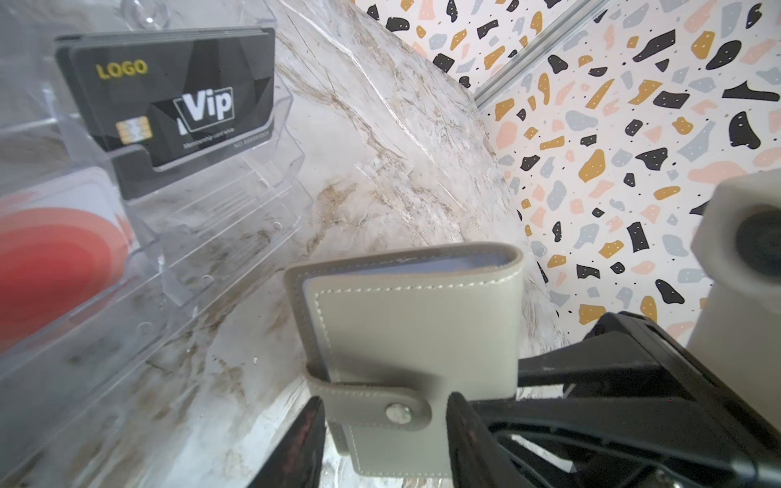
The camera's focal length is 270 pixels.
Compared with the jaws, the black card near column 172, row 92 is off to the left.
According to the wrist camera, the taupe card holder near column 410, row 321 sits relative to the claw's center line at 2.9 centimetres up.
From the wrist cam's viewpoint, getting the tool on the black card near column 172, row 92 means going up.
